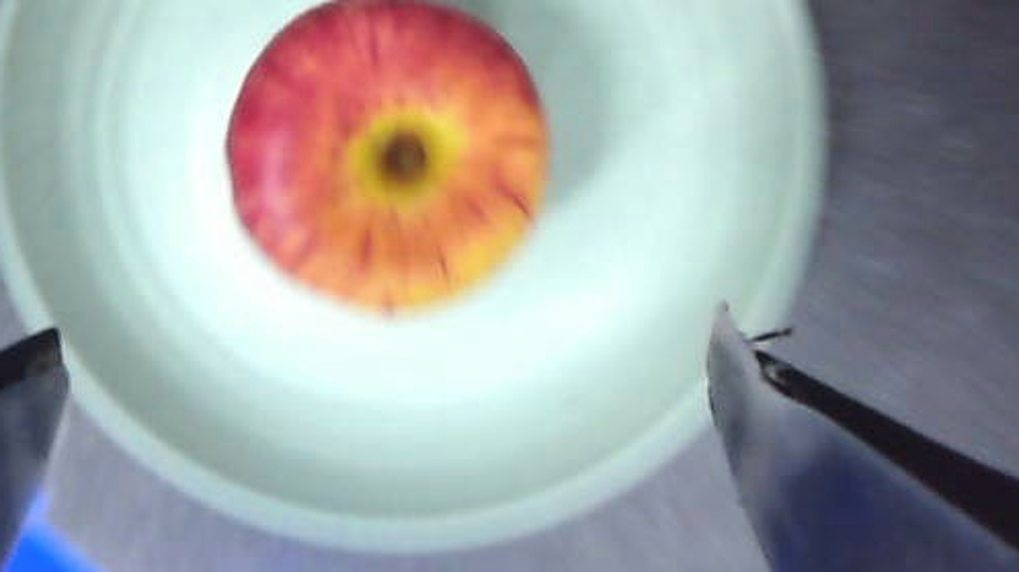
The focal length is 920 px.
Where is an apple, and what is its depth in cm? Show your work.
Location: (388, 140)
Opposite edges: (246, 78), (530, 220)
Apparent span = sqrt((530 - 246)**2 + (220 - 78)**2) = 318 px
True span ~ 6.3 cm
Depth = focal length * true span / apparent span = 920 * 6.3 / 318 = 18.2 cm
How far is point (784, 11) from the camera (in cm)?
21.3
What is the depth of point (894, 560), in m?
0.092
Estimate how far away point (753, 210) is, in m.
0.225
